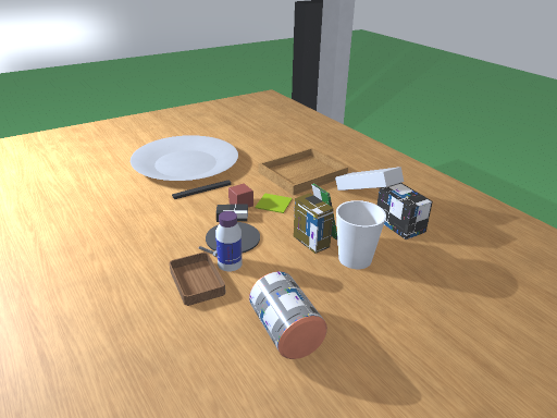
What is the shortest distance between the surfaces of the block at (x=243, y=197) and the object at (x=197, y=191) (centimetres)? 6.9
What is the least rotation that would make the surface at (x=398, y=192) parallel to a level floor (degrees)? 1
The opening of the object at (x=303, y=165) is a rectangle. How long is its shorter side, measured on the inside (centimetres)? 12.5
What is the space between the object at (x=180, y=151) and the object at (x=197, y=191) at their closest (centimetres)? 1.8
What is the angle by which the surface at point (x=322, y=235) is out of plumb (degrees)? 0
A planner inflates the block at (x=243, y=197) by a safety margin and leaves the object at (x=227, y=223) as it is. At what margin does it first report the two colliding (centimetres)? 15.5
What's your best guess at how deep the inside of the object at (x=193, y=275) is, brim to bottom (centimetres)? 1.7
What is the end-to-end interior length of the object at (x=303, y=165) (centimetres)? 15.3
